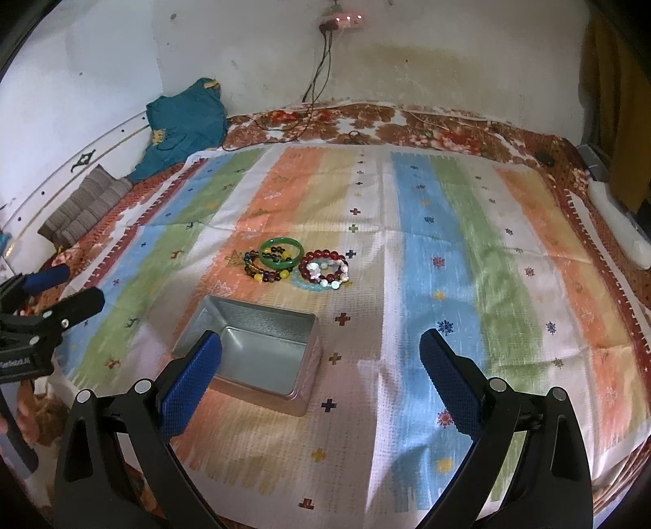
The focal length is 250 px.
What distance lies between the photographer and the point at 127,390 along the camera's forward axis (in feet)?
0.75

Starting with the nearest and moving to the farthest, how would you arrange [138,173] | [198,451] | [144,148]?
[198,451] < [138,173] < [144,148]

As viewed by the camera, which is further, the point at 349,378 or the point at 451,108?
the point at 451,108

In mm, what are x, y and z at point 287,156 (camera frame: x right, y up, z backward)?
(-106, 313, -664)

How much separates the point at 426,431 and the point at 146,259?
1.825 feet

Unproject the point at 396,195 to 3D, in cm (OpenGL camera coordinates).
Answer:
(14.9, 14.8, -49.6)

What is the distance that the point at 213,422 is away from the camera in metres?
0.22

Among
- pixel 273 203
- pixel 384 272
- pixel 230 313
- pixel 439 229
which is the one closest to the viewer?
pixel 230 313

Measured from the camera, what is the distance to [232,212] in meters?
0.50

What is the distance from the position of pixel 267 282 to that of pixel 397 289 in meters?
0.19

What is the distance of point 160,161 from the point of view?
2.457 ft

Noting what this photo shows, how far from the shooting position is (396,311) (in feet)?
1.02

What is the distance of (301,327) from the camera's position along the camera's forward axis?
0.26 m

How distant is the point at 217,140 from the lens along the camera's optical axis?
0.83m

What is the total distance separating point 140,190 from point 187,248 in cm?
49.9

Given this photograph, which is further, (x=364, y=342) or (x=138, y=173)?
(x=138, y=173)

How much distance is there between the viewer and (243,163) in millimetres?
670

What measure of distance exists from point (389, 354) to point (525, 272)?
0.30 metres

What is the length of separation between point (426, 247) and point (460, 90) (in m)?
0.84

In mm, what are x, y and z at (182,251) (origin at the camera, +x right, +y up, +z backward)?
(-274, 28, -425)

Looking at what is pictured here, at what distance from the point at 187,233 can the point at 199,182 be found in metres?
0.25

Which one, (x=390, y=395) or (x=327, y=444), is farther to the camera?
(x=390, y=395)

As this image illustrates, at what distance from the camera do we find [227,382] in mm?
200
